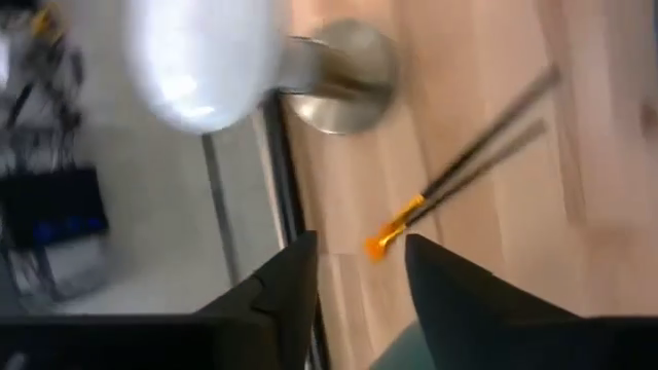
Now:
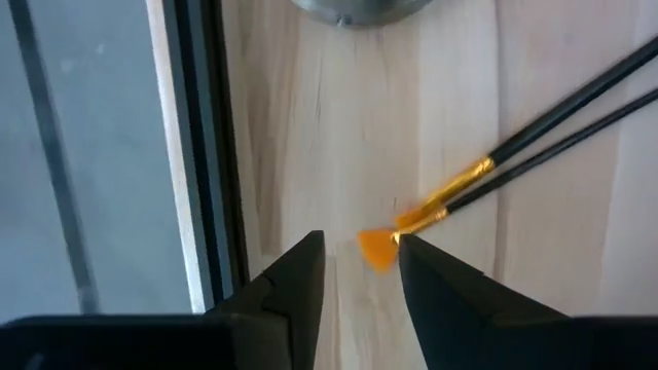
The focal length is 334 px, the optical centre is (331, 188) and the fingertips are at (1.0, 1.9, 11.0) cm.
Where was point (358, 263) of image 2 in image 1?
[366, 259]
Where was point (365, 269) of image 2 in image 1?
[371, 262]
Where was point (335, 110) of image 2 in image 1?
[345, 177]
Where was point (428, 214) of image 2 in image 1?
[397, 228]
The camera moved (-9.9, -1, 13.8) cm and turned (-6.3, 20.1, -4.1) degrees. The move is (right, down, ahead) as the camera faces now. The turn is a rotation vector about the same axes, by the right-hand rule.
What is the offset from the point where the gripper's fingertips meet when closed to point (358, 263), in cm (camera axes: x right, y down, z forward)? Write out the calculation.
Match in image 1: (366, 259)
Lens distortion: small
Corrected for the turn = (366, 259) rotated by (6.3, -20.1, 4.1) degrees = (243, 220)
Parallax in x = 243 - 358 = -115 px
Pixels from centre = 243 - 331 = -88 px
Depth = (focal length · move right - pixels from centre · move ahead) / parallax = (334 · (-9.9) - (-88) · 13.8) / (-115) = (-3306.6 - (-1214.4)) / (-115) = -2092.2 / (-115) = 18.2 cm
Right of the camera = (x - centre x) · depth / focal length = (358 - 331) · 18.2 / 334 = 1.5 cm
Down from the camera = (y - centre y) · depth / focal length = (263 - 188) · 18.2 / 334 = 4.1 cm
From the fingertips = (right, down, depth) - fingertips = (1.5, 4.1, 18.2) - (1.0, 1.9, 11.0) = (0.5, 2.2, 7.2) cm
Between the fingers? no
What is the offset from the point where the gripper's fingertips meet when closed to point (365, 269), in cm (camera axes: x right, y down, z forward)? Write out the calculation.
Match in image 1: (371, 262)
Lens distortion: small
Corrected for the turn = (371, 262) rotated by (6.3, -20.1, 4.1) degrees = (248, 224)
Parallax in x = 248 - 365 = -117 px
Pixels from centre = 248 - 331 = -83 px
Depth = (focal length · move right - pixels from centre · move ahead) / parallax = (334 · (-9.9) - (-83) · 13.8) / (-117) = (-3306.6 - (-1145.4)) / (-117) = -2161.2 / (-117) = 18.5 cm
Right of the camera = (x - centre x) · depth / focal length = (365 - 331) · 18.5 / 334 = 1.9 cm
Down from the camera = (y - centre y) · depth / focal length = (269 - 188) · 18.5 / 334 = 4.5 cm
From the fingertips = (right, down, depth) - fingertips = (1.9, 4.5, 18.5) - (1.0, 1.9, 11.0) = (0.9, 2.6, 7.5) cm
Between the fingers? no
